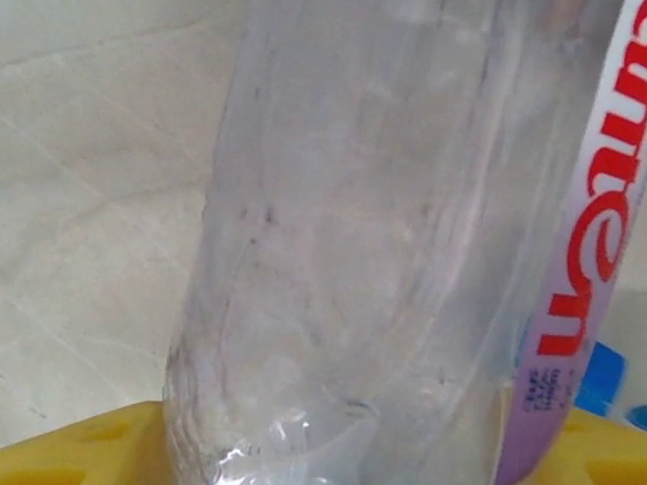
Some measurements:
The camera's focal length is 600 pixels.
Can you tell if pixel (37,482) is closer to the camera than pixel (107,303)? Answer yes or no.
Answer: yes
Measure the straight-line distance from pixel (17,318) to pixel (37,482). Answer in a sentence.
Answer: The distance from pixel (17,318) to pixel (37,482) is 10.9 centimetres.
What's the z-distance of pixel (17,318) from the camera? Answer in a sentence.
Answer: The image puts pixel (17,318) at a depth of 16.8 centimetres.
Find the depth of pixel (181,337). Answer in a sentence.
Answer: Looking through the camera, pixel (181,337) is about 17.4 centimetres away.
How far from the camera would you say pixel (191,52) is? Answer in a sentence.
Answer: The depth of pixel (191,52) is 16.7 centimetres.
What's the depth of pixel (176,233) in this frame? Answer in a sentence.
Answer: The image puts pixel (176,233) at a depth of 17.2 centimetres.
Checking: how far is pixel (635,288) from my camera right now? Answer in a sentence.
Answer: The camera depth at pixel (635,288) is 19.2 centimetres.
